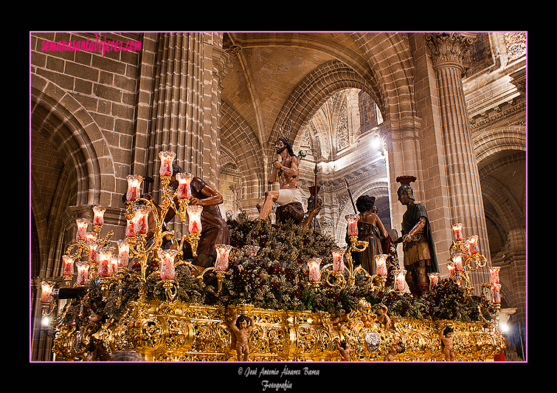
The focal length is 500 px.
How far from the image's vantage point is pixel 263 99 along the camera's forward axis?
1678cm

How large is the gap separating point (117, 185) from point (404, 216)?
170 inches

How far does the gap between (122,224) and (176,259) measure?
298cm

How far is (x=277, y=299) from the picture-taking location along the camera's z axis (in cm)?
434

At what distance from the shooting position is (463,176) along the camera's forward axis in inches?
421

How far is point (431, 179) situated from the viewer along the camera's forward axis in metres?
11.0

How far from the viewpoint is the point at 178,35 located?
26.8ft

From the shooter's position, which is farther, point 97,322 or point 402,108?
point 402,108

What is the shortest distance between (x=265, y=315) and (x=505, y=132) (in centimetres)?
1415

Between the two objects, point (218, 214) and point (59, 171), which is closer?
point (218, 214)

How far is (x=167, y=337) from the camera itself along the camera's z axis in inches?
143

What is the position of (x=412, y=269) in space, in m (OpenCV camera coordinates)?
(1.99, 1.08, 7.34)

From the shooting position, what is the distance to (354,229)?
17.7ft

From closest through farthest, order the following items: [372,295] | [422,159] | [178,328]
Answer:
1. [178,328]
2. [372,295]
3. [422,159]

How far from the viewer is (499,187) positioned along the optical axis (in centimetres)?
1805

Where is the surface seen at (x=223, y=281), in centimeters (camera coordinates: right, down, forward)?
(-46, 73, 422)

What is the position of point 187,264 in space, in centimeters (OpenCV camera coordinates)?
(-74, 56, 405)

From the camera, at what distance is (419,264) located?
7195mm

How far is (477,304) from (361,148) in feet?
51.6

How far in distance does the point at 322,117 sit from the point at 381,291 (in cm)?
1828

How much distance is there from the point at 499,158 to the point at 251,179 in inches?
341

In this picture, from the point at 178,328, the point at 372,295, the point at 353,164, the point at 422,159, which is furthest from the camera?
the point at 353,164

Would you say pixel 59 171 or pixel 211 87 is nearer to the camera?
pixel 211 87
